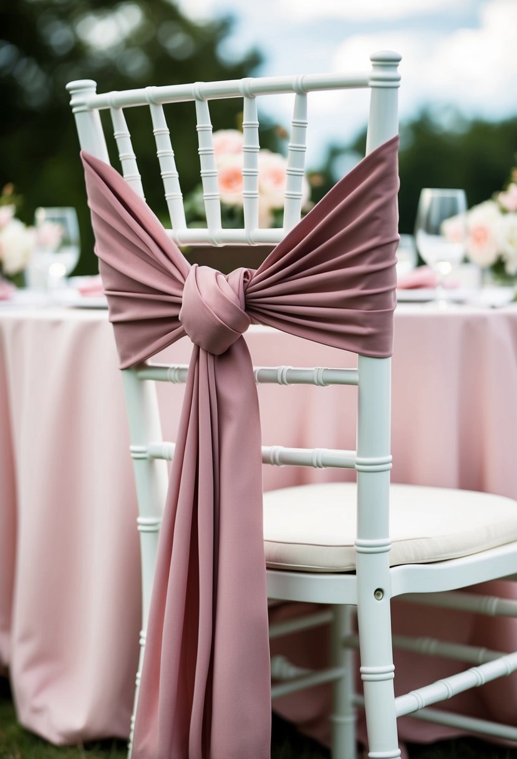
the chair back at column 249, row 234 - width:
1.5 feet.
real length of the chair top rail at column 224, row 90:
1.3 feet.
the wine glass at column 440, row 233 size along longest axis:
0.6 feet.
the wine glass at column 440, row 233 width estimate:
0.3 feet.
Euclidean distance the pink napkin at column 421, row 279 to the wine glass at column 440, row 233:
0.7 feet.
